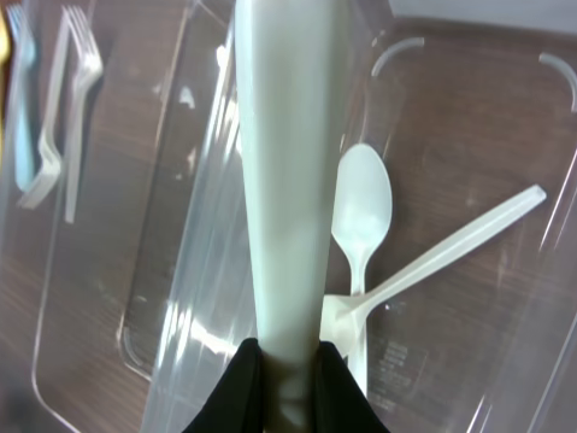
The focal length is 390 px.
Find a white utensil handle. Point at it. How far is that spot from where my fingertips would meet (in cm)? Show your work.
Where the fingertips would meet: pixel (287, 358), depth ~ 9.5 cm
White utensil handle: pixel (506, 214), depth ~ 19.2 cm
Forward = object depth - fingertip depth = 19.2 - 9.5 = 9.7 cm
Right of the fingertips ~ 10.8 cm
Down from the fingertips ~ -3.5 cm
Distance = sqrt(forward**2 + right**2 + down**2) = sqrt(9.7**2 + 10.8**2 + (-3.5)**2) = 14.9 cm
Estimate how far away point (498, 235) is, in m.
0.195
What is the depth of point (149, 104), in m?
0.285
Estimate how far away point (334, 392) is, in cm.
6.6
